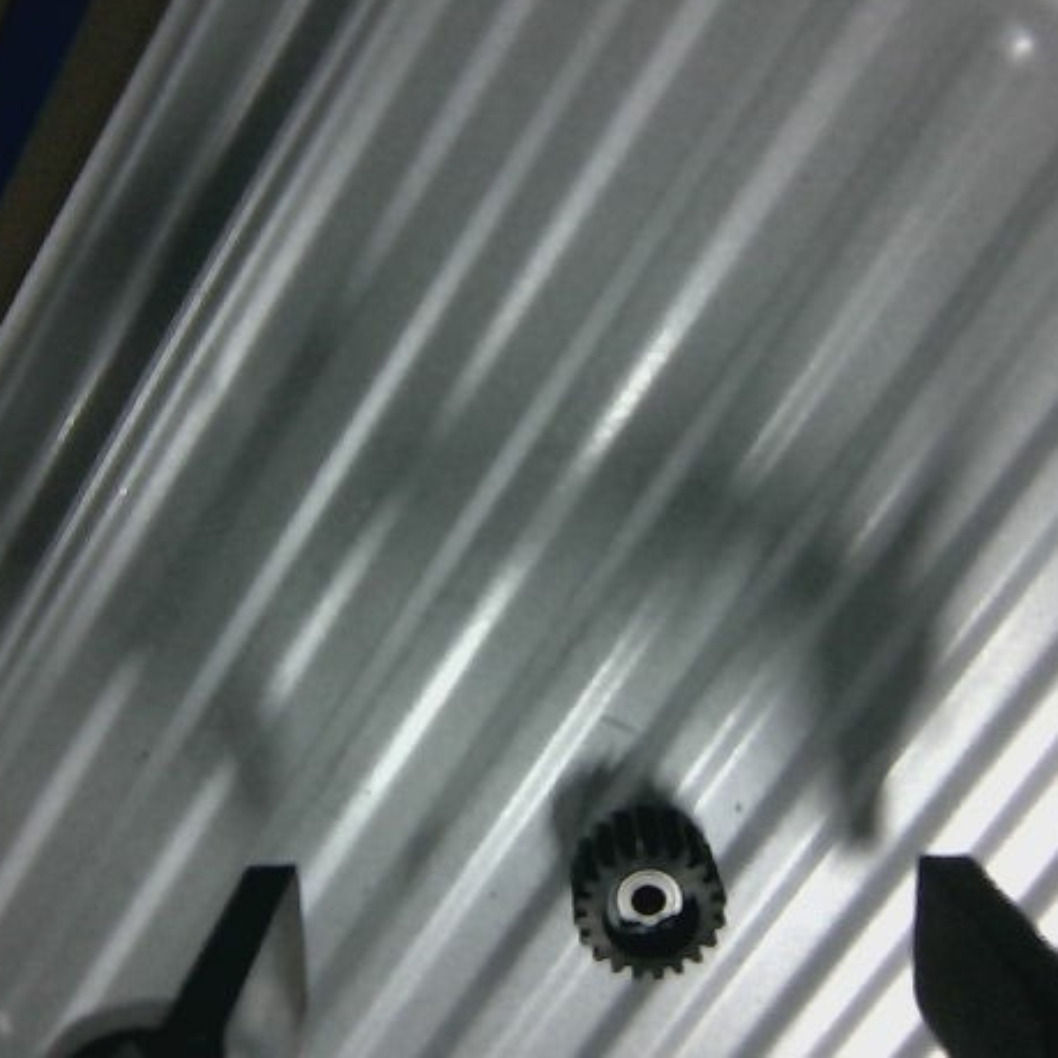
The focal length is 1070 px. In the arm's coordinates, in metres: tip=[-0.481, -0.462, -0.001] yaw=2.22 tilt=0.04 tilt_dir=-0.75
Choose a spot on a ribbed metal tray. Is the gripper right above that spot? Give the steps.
Ribbed metal tray: at (552, 388)
Where the gripper would land: (602, 890)
Error right in the image ≈ -0.006 m
Error up in the image ≈ 0.075 m
Image right, in the arm's axes = (cos(yaw), sin(yaw)) = (cos(2.22), sin(2.22)) = (-0.605, 0.797)
Image up, in the arm's axes = (-sin(yaw), cos(yaw)) = (-0.797, -0.605)
Move = error right × image right + error up × image up = -0.006 × (-0.605, 0.797) + 0.075 × (-0.797, -0.605) = (-0.056, -0.050) m
Goal = tip + move = (-0.481, -0.462) + (-0.056, -0.050) = (-0.537, -0.512) m
Distance to move = √((-0.056)² + (-0.050)²) = 0.075 m
Lined up (within 0.02 m)? 0.075 ≥ 0.02, so no
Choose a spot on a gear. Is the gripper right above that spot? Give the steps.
Gear: at (644, 874)
Where the gripper would land: (602, 890)
Error right in the image ≈ 0.006 m
Error up in the image ≈ 0.008 m
Image right, in the arm's axes = (cos(yaw), sin(yaw)) = (cos(2.22), sin(2.22)) = (-0.605, 0.797)
Image up, in the arm's axes = (-sin(yaw), cos(yaw)) = (-0.797, -0.605)
Move = error right × image right + error up × image up = 0.006 × (-0.605, 0.797) + 0.008 × (-0.797, -0.605) = (-0.010, 0.000) m
Goal = tip + move = (-0.481, -0.462) + (-0.010, 0.000) = (-0.491, -0.462) m
Distance to move = √((-0.010)² + 0.000²) = 0.010 m
Lined up (within 0.02 m)? 0.010 < 0.02, so yes
